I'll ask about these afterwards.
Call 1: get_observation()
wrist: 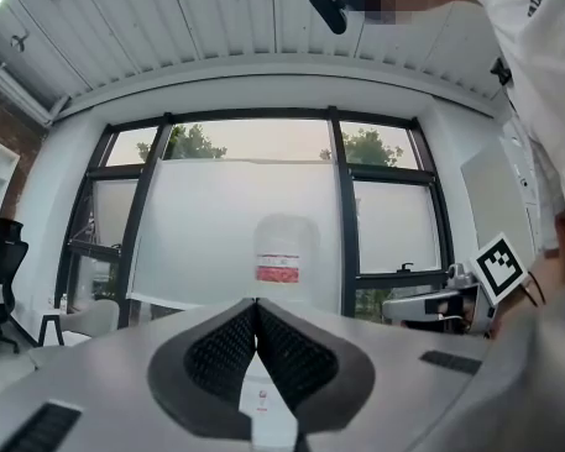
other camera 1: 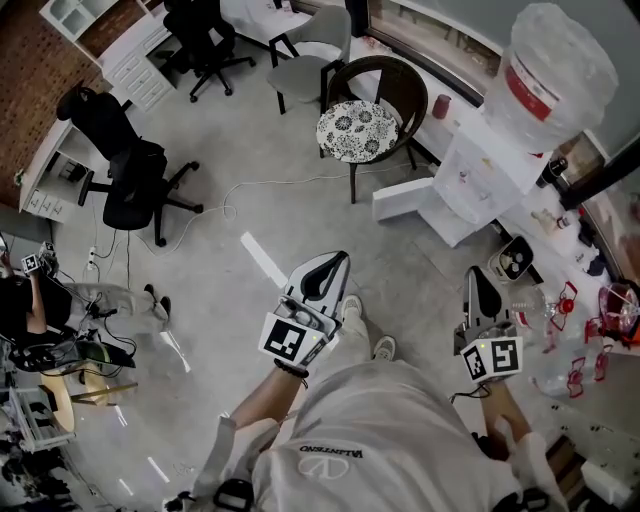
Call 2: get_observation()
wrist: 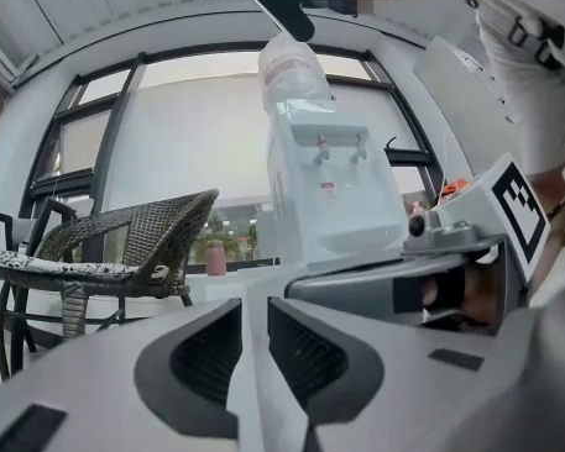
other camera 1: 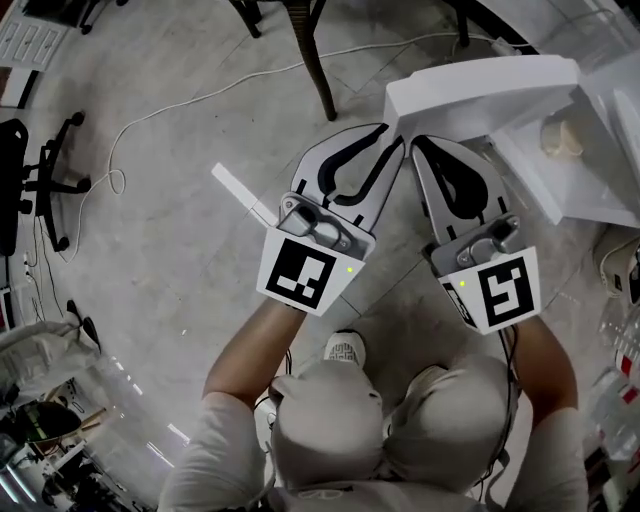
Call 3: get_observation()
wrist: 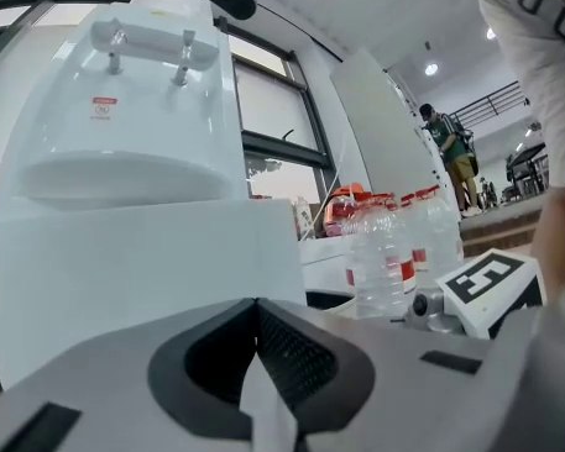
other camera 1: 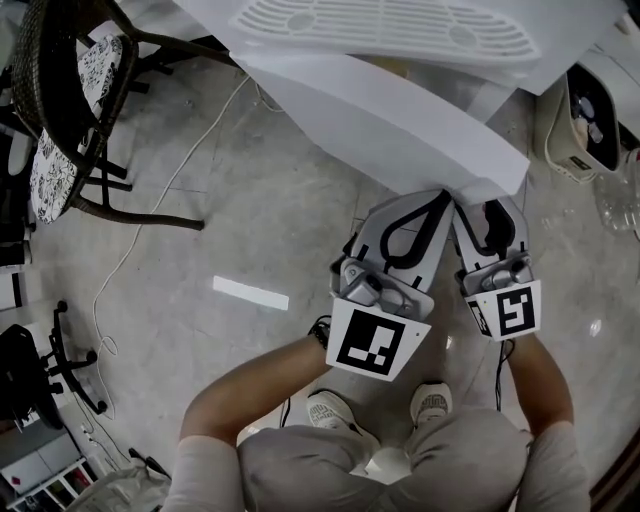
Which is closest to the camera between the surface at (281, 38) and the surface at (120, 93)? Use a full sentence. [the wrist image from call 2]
Measured from the camera, the closer of the surface at (281, 38) and the surface at (120, 93) is the surface at (281, 38).

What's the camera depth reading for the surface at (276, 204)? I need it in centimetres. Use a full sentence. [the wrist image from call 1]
The camera is separated from the surface at (276, 204) by 140 cm.

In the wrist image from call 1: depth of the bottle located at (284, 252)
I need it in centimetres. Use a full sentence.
The bottle located at (284, 252) appears at a camera distance of 68 cm.

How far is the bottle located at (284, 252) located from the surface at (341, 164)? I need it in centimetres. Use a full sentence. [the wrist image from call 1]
In the real scene, the bottle located at (284, 252) and the surface at (341, 164) are separated by 104 cm, point to point.

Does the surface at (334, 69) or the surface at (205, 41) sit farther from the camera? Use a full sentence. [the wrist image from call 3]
As for the surface at (334, 69) and the surface at (205, 41), the farther away is the surface at (334, 69).

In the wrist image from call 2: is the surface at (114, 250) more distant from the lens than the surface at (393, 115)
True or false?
False

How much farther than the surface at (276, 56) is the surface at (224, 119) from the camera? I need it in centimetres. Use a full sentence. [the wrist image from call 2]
With the surface at (276, 56) set to zero depth, the surface at (224, 119) sits at 60 cm.

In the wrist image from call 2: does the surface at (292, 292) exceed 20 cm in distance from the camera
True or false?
False

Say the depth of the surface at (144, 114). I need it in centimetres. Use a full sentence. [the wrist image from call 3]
Looking through the camera, the surface at (144, 114) is about 18 cm away.

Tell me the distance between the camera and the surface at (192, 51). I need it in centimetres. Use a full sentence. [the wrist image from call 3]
The distance between the lens and the surface at (192, 51) is 23 cm.

